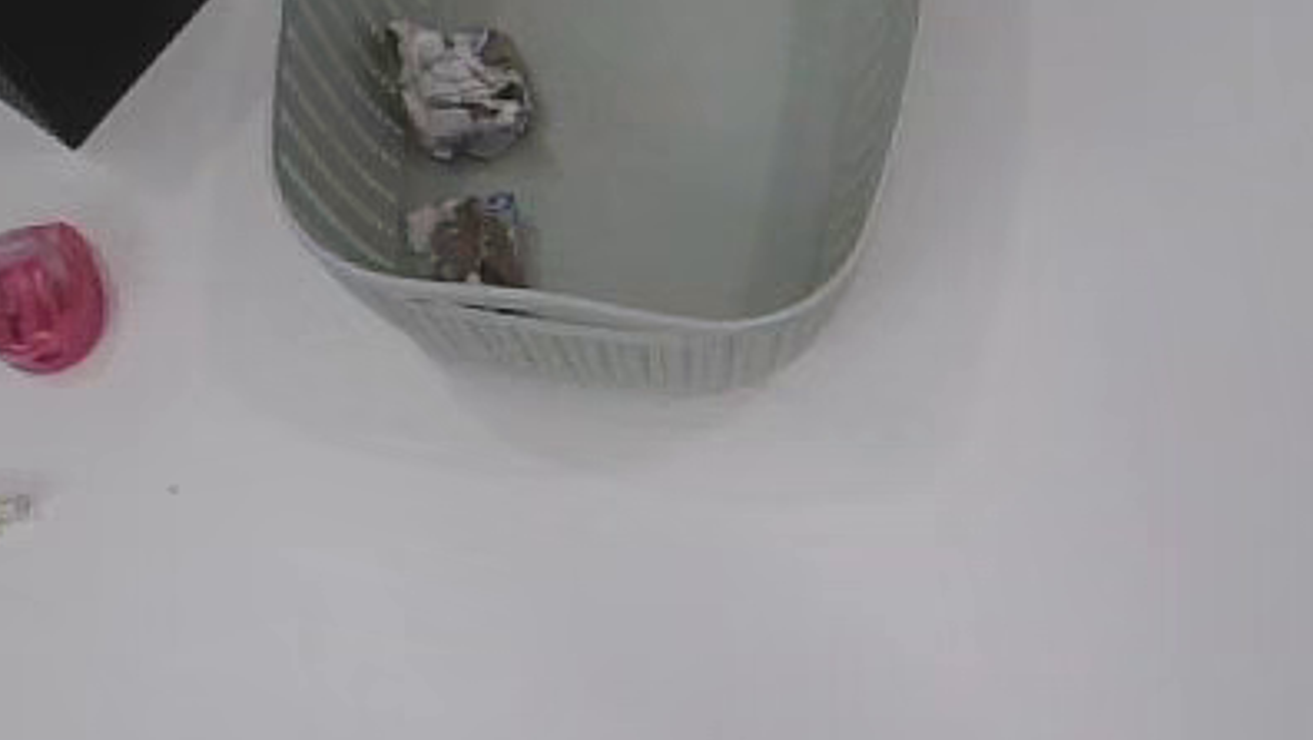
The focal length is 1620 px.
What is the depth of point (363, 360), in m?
0.48
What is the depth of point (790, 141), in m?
0.49
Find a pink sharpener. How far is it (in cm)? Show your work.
Location: (34, 300)
Endpoints: (12, 234), (57, 370)
Size in pixels = sqrt((57 - 12)^2 + (370 - 234)^2) = 143 px
True size ≈ 4.1 cm
Distance from the camera = focal length * true size / size in pixels = 1620 * 4.1 / 143 = 46.4 cm
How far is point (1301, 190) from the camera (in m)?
0.48
